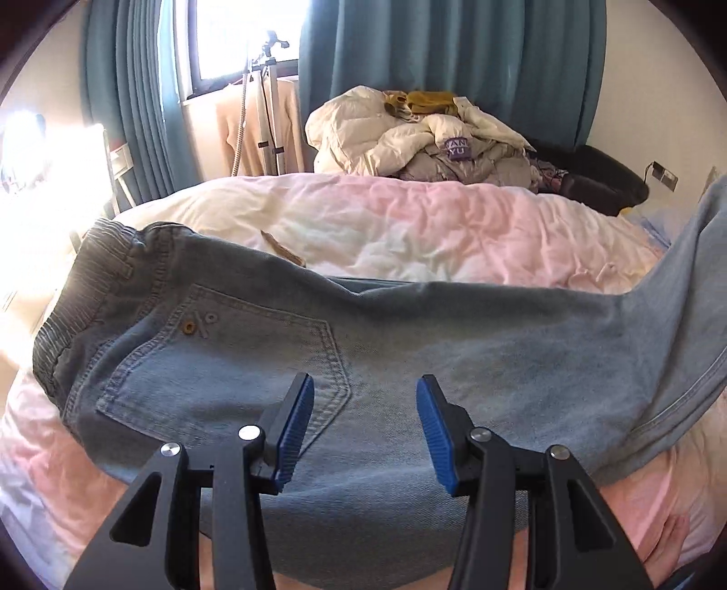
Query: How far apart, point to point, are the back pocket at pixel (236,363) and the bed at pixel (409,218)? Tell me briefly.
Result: Somewhere around 29.6 centimetres.
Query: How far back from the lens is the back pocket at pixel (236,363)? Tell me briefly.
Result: Around 19.2 centimetres.
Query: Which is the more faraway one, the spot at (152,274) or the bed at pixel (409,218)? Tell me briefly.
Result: Farther: the bed at pixel (409,218)
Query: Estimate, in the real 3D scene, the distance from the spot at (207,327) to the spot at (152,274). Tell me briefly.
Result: Best guess: 8.5 centimetres.
